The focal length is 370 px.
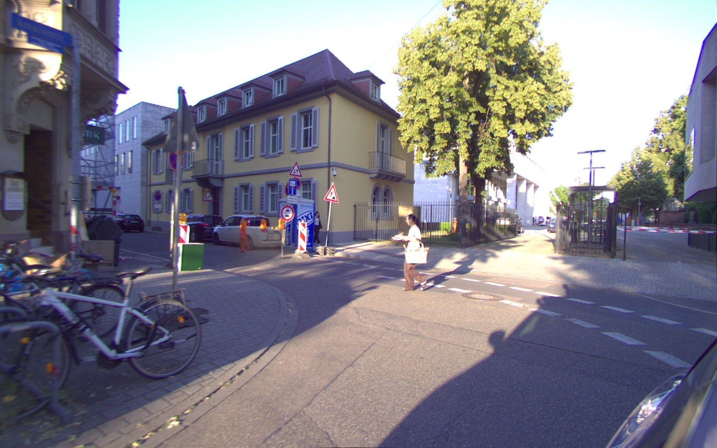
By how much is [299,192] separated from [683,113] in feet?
118

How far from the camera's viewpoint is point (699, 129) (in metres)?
22.2

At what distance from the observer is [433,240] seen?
19.7 metres

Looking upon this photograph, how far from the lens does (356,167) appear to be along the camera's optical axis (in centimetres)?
2078

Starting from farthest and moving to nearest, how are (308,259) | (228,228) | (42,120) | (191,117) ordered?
(228,228), (308,259), (42,120), (191,117)

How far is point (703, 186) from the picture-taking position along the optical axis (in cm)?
1954

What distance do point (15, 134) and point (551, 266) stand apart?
46.8ft

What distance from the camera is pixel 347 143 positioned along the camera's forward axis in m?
20.2

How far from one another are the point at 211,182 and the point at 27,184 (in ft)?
58.5

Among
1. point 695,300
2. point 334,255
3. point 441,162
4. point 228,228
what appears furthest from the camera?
point 441,162

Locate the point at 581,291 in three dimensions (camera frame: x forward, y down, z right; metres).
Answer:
(8.14, 1.51, 5.00)

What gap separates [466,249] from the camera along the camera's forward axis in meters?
16.5

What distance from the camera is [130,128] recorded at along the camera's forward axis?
130ft

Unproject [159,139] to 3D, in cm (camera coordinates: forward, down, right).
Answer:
(3337, -694, -1750)

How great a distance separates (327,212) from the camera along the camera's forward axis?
1947 centimetres

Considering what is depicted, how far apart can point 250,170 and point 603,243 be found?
20.5 metres

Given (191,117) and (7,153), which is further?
(7,153)

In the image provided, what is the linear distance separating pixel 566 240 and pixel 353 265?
33.9 feet

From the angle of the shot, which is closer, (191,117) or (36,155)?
(191,117)

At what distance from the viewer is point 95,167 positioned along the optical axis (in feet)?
55.0

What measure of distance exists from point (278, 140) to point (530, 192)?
206 ft

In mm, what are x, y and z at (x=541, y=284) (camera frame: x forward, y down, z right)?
(9011, 1507, 4564)

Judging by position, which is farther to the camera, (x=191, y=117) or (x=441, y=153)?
(x=441, y=153)
